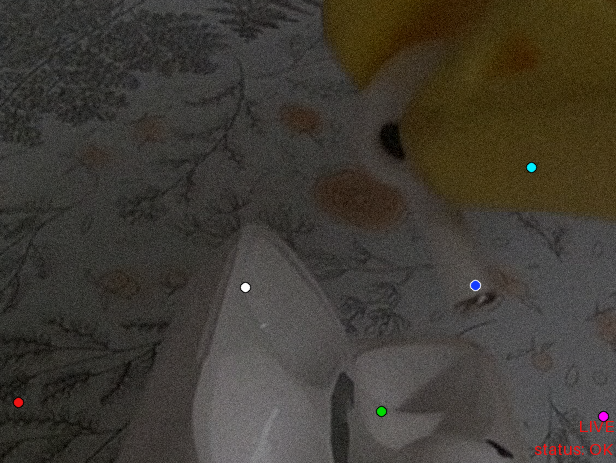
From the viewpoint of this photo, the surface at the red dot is 25.7 cm away.
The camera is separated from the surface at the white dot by 9.2 cm.
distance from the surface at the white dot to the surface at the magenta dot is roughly 23.0 cm
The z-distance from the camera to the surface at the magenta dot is 28.6 cm.
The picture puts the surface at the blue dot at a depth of 9.7 cm.
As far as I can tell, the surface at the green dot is 9.4 cm from the camera.
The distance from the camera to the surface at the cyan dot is 8.2 cm.
